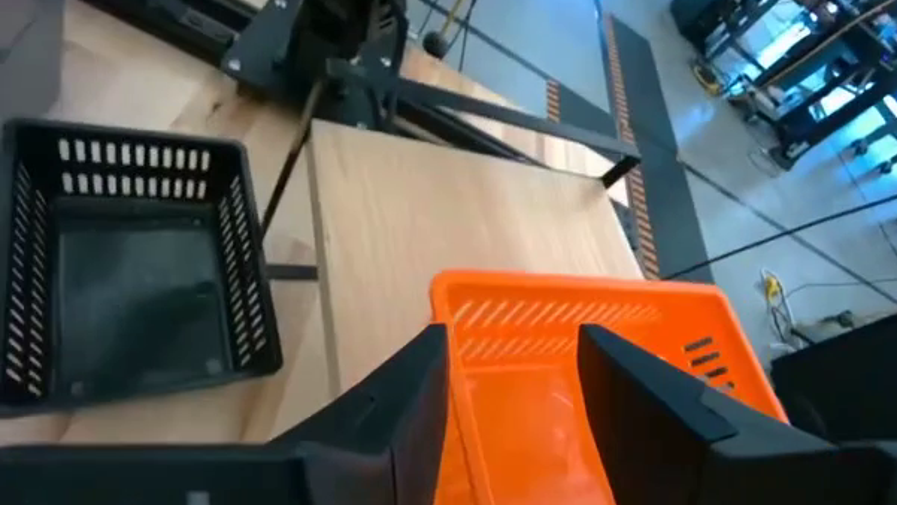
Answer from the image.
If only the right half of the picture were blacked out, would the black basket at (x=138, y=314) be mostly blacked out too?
no
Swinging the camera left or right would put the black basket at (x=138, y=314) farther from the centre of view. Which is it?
right
